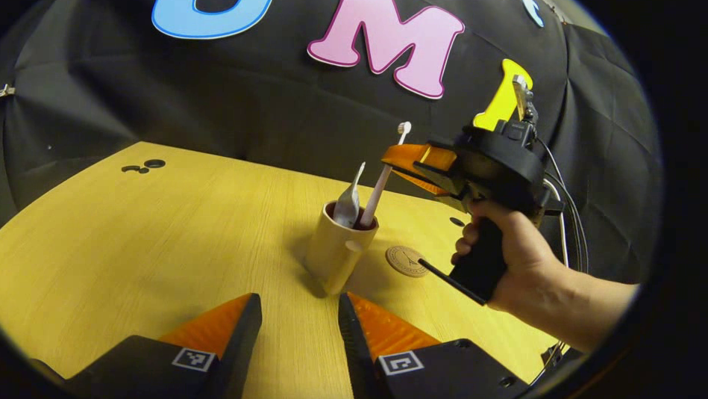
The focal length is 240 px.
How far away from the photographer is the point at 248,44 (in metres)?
0.369

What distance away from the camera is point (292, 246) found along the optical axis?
343 mm

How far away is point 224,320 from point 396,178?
0.645 m

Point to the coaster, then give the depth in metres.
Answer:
(406, 261), 0.409 metres

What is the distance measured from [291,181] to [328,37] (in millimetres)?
390

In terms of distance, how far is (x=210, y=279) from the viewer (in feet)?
0.740

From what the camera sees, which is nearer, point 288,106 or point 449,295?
point 449,295

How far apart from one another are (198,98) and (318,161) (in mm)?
355

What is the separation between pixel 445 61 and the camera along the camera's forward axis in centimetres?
48.9

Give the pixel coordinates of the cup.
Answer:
(339, 249)

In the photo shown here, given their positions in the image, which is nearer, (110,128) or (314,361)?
(314,361)

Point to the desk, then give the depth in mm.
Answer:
[149,245], 218 mm

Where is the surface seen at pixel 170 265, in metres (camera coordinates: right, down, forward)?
(-0.212, 0.094, 0.212)

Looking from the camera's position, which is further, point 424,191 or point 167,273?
point 424,191

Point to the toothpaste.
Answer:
(348, 202)

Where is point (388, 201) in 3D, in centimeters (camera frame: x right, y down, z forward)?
(9.3, 0.6, 64.0)

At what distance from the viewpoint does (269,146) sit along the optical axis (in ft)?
1.804

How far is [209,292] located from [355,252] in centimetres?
16.8

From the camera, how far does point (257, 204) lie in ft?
1.339

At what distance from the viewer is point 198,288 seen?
0.675 feet

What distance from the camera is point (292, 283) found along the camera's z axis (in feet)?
0.905
